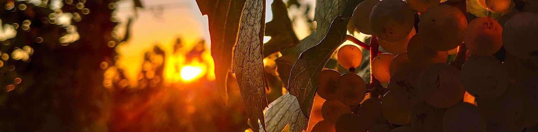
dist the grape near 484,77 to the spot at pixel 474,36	1.4 centimetres
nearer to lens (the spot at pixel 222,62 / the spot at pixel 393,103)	the spot at pixel 393,103
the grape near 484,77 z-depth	17.5 centimetres
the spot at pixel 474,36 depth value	18.1 centimetres
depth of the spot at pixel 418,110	19.6 centimetres
